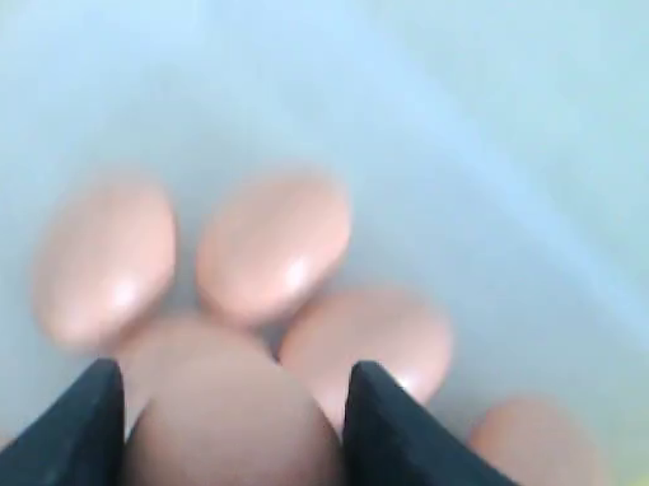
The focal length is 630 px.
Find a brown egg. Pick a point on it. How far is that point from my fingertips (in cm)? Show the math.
Where the fingertips would meet: at (237, 404), depth ≈ 12.0 cm
Brown egg: at (234, 473), depth ≈ 9.5 cm
Forward = object depth - fingertip depth = 9.5 - 12.0 = -2.5 cm
Right of the fingertips ≈ 0.0 cm
Down from the fingertips ≈ 0.4 cm
Distance = sqrt(forward^2 + right^2 + down^2) = sqrt((-2.5)^2 + 0.0^2 + 0.4^2) = 2.5 cm
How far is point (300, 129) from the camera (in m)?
0.241
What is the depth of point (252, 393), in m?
0.106
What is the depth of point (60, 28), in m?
0.239
